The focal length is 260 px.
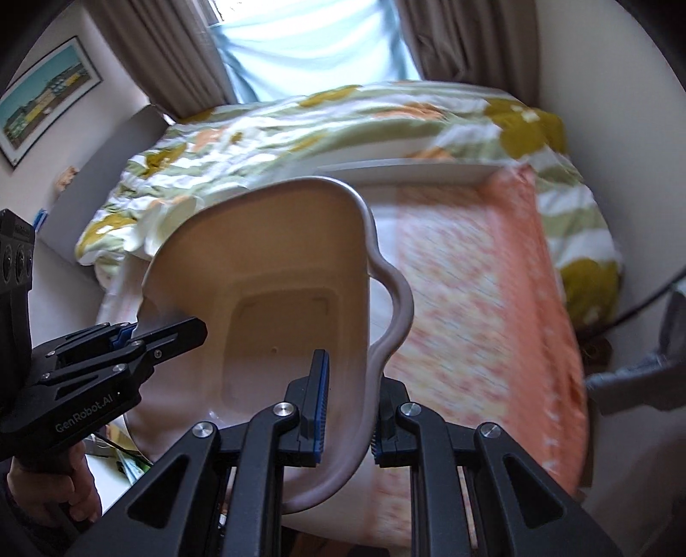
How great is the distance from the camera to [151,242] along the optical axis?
0.327 m

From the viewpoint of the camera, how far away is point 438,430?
0.216 ft

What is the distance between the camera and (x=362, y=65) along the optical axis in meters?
0.994

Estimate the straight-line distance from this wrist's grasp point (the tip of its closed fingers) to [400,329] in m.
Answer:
0.061

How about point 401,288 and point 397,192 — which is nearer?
point 401,288

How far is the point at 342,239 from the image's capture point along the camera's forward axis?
0.407 feet

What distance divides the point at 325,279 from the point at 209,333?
91 mm

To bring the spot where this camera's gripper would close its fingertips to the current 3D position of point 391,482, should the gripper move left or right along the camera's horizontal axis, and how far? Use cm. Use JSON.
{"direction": "right", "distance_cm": 3.8}

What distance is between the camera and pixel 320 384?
9.2cm

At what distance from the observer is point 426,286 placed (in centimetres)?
24.9

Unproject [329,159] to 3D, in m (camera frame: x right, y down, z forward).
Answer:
(-0.038, -0.337, 0.609)

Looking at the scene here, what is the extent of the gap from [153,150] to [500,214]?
5.109 ft

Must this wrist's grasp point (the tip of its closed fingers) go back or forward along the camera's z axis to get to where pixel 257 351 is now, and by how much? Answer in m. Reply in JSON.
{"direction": "forward", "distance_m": 0.027}

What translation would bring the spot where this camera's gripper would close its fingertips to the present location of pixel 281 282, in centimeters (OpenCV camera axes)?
(-4.0, -4.2, 3.4)

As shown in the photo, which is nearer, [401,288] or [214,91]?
[401,288]

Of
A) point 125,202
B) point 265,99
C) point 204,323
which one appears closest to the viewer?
point 204,323

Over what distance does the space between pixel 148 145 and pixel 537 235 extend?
70.05 inches

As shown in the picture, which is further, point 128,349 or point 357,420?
point 128,349

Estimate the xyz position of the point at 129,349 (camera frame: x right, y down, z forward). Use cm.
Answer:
(-10.5, 2.8, 9.6)

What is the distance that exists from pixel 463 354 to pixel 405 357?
0.171 ft

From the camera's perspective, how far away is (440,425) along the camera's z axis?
0.223ft

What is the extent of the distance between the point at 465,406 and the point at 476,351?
0.049 meters

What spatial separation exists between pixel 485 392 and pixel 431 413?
15.5cm

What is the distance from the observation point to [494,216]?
10.35 inches

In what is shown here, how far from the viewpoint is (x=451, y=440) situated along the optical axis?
0.065 m

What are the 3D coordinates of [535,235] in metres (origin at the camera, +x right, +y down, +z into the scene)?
(0.185, -0.055, 0.202)

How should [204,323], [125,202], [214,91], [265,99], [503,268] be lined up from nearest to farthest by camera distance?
[204,323], [503,268], [125,202], [214,91], [265,99]
